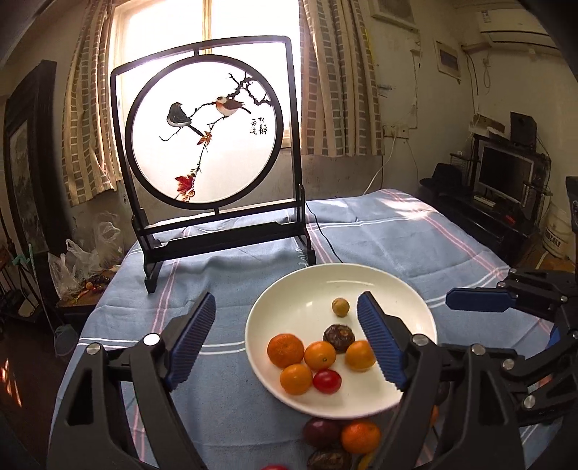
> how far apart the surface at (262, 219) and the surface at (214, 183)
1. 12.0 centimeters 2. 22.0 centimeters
2. 22.0 centimeters
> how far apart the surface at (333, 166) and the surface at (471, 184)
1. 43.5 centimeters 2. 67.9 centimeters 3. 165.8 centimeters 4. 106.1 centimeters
4. 106.1 centimeters
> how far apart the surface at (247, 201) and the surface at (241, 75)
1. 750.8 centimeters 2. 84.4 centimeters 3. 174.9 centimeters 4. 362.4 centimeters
2. 84.4 centimeters
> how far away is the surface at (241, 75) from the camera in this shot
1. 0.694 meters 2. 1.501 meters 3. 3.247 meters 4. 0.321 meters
4. 0.321 meters
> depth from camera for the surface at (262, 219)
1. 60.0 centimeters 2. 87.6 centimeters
1. 60.0 centimeters
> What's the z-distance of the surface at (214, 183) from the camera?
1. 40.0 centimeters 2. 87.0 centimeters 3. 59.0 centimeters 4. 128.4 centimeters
1. 40.0 centimeters
